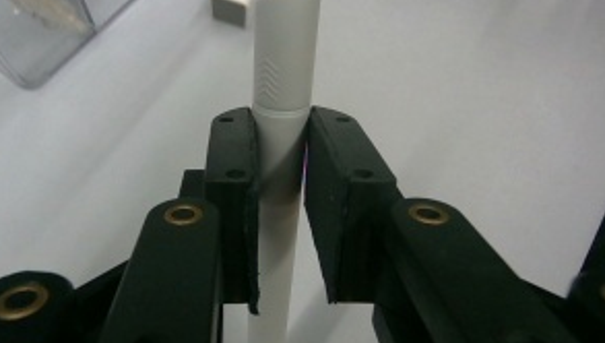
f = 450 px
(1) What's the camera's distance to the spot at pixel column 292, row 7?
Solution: 0.085 m
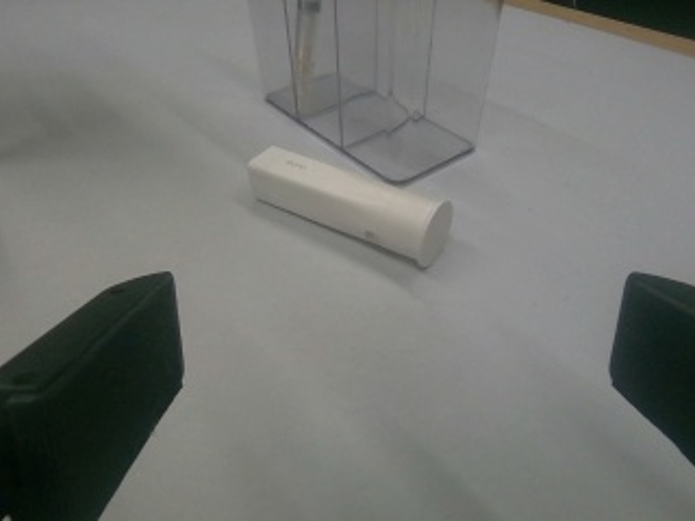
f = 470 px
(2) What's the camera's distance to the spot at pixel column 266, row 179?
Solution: 0.203 m
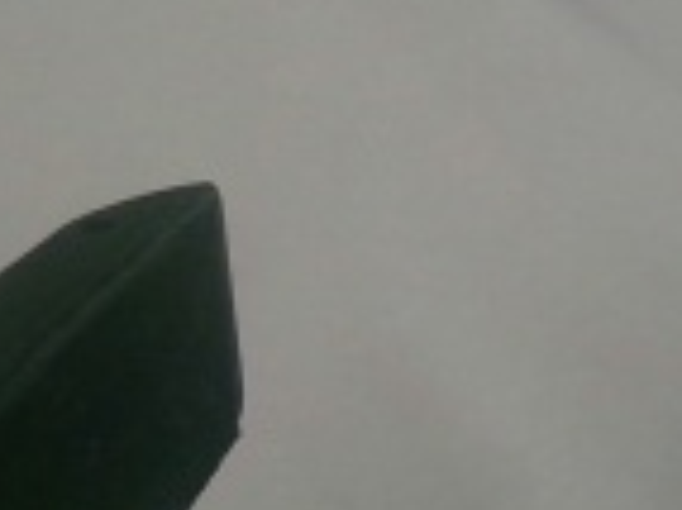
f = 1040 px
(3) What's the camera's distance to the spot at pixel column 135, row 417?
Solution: 0.077 m
